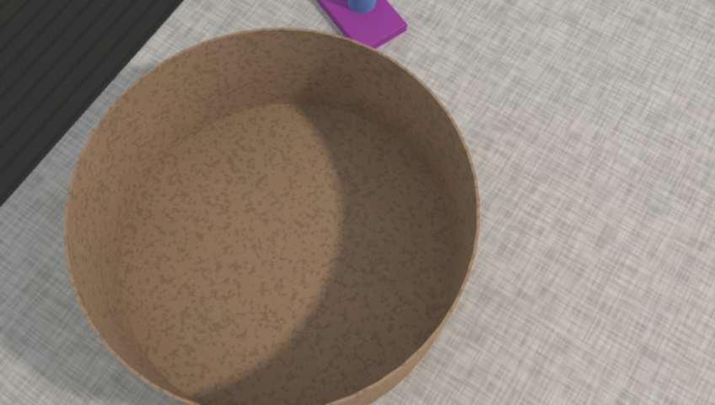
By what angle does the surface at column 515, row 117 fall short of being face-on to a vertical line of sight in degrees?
0
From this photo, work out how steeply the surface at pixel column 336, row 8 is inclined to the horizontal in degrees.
0
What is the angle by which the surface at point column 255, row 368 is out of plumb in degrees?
90
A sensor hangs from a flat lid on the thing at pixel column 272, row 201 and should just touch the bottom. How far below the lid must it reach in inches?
3.5
